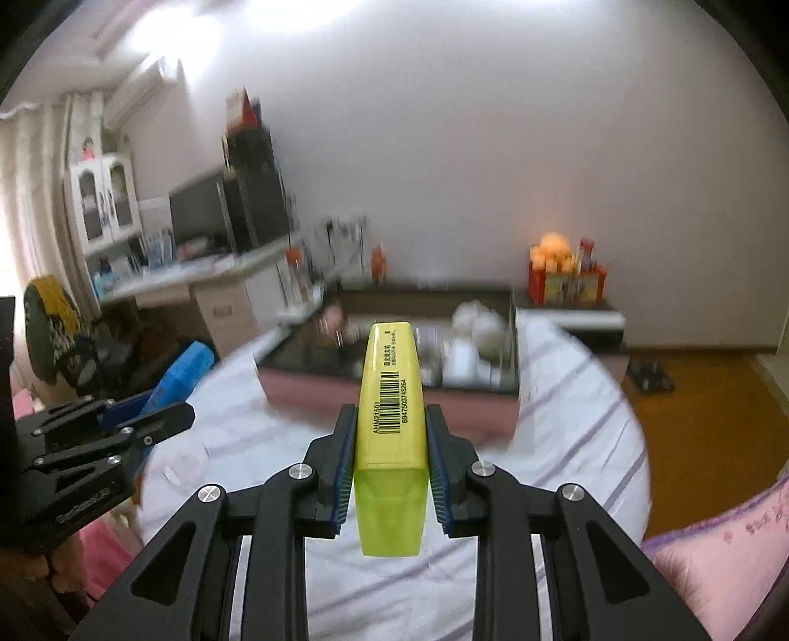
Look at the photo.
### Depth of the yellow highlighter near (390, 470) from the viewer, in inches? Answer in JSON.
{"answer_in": 3.5}

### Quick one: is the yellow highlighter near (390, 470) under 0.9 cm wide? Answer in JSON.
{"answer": false}

